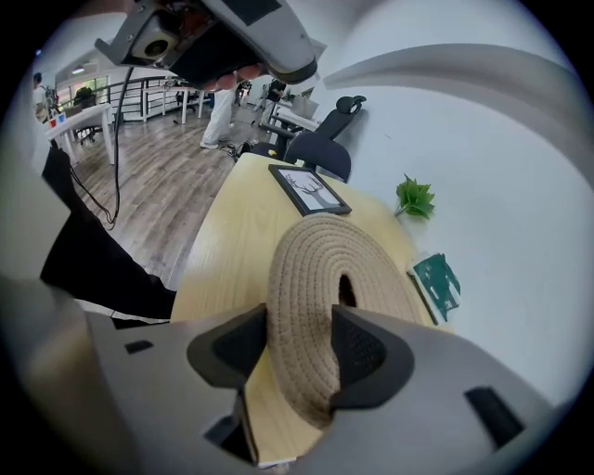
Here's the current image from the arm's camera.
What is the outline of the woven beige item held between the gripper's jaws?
A long oval

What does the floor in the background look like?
It has a greyish-brown wood-plank pattern.

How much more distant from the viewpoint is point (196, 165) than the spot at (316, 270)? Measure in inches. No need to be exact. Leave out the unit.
47

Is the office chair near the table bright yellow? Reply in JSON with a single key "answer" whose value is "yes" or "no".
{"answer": "no"}

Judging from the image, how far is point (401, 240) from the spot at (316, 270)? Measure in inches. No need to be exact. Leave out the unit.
17

